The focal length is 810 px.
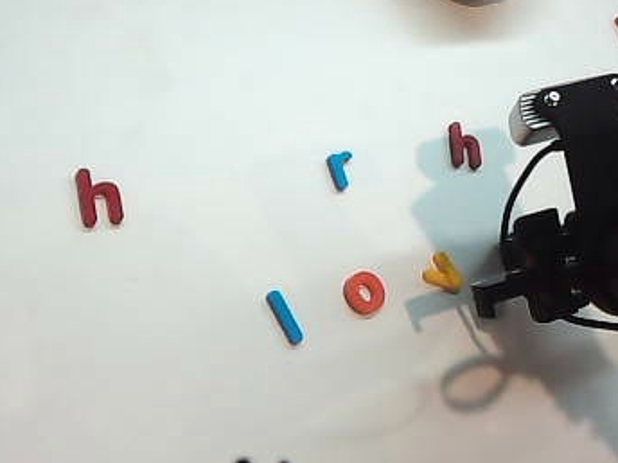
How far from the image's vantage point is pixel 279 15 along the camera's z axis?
52.7cm

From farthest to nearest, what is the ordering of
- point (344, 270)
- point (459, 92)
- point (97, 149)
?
point (459, 92) → point (344, 270) → point (97, 149)

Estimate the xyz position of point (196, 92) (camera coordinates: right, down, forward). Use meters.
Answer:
(-0.067, -0.083, 0.486)

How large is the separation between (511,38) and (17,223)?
0.378m

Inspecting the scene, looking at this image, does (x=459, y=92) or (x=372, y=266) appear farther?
(x=459, y=92)

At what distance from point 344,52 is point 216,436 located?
0.259 metres

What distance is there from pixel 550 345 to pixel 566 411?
0.041 meters

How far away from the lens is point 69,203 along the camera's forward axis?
1.429 feet

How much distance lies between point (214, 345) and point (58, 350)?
0.257ft

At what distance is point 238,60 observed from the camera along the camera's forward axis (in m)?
0.505

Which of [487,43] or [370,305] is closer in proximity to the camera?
[370,305]

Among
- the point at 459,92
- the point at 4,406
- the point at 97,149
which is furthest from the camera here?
the point at 459,92

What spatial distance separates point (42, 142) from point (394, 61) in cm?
24.0

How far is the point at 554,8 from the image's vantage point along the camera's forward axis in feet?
2.077

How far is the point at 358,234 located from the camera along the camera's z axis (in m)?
0.496

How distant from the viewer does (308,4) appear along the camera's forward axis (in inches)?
21.26

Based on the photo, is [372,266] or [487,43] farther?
[487,43]

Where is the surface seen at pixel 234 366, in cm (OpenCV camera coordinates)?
(-3.9, 7.1, 44.1)

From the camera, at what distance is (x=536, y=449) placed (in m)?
0.493

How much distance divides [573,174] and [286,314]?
6.81 inches

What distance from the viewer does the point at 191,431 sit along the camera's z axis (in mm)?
422

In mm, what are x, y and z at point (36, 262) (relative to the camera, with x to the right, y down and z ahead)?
(-137, 15, 420)

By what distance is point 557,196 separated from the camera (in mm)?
567
